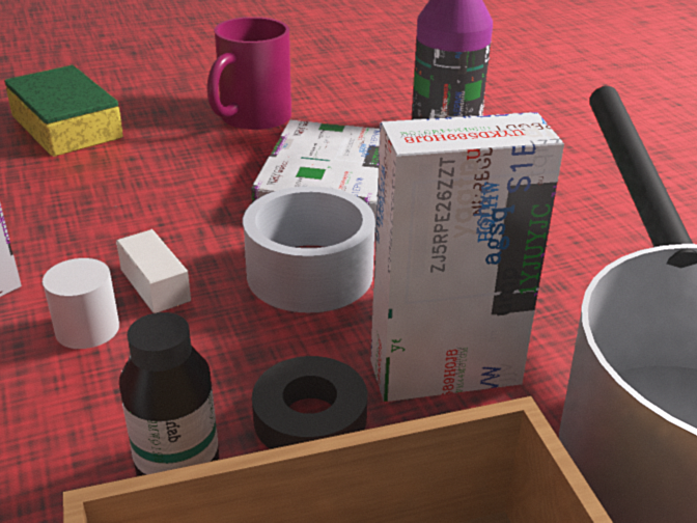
Q: Under 100 cm from the camera, the cylinder at (x=81, y=303)?
A: Yes
Q: Which one's nearer, the block at (x=154, y=271) or the sponge at (x=63, y=109)?
A: block
Q: What's the z-distance of point (x=291, y=388) from the camera? Use cm.
A: 51
Q: At what distance from the camera does point (x=596, y=137) appear? Use cm.
A: 82
